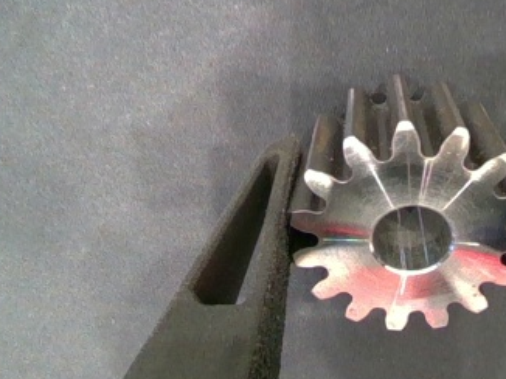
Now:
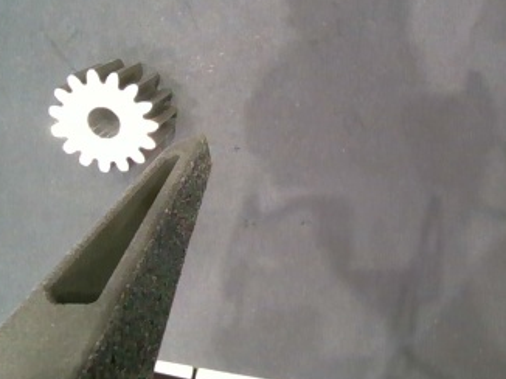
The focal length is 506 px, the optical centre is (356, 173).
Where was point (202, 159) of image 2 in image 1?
moved
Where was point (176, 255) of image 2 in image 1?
on the gripper
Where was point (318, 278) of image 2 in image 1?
out of view
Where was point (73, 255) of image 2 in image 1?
on the gripper
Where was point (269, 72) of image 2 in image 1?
out of view
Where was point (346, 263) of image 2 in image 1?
out of view
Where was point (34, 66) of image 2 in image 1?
[253, 31]
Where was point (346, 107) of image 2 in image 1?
out of view
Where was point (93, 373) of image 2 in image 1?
on the gripper
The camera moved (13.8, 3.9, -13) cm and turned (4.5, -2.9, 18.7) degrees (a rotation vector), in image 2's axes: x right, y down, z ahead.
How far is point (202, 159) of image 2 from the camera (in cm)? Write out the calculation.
Same point in image 1: it moved, so can't triangulate
Depth by eye ≈ 12.0 cm
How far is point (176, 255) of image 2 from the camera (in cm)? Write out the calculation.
Same point in image 1: it moves with the camera, so can't triangulate
Depth by eye ≈ 10.4 cm
